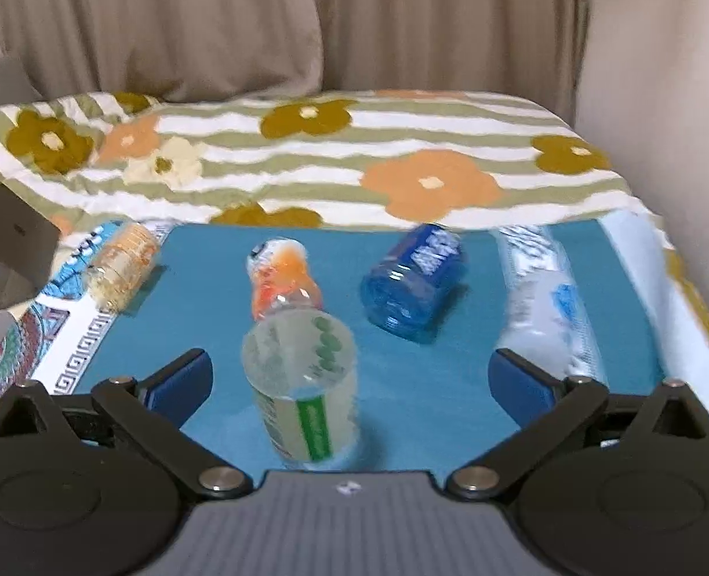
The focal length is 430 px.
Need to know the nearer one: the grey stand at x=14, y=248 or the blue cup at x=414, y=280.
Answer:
the blue cup
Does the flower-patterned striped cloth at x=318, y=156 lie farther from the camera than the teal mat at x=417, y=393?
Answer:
yes
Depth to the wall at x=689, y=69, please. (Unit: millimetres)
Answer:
647 mm
